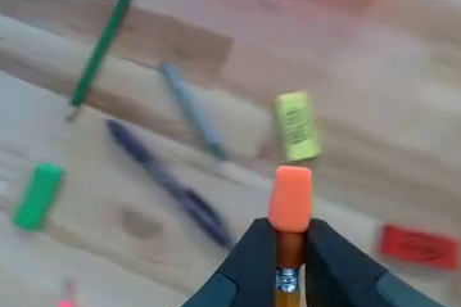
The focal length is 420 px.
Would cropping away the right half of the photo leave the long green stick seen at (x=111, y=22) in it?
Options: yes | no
yes

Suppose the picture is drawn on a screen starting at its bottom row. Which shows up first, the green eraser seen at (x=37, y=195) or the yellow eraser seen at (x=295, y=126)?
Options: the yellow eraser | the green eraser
the green eraser

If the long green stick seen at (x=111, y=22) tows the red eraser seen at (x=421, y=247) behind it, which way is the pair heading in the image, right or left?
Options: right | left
left

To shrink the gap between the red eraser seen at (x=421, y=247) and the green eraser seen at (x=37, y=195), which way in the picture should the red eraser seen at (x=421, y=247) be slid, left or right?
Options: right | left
left

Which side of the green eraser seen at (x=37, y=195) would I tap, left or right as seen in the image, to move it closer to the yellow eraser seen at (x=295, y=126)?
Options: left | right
left

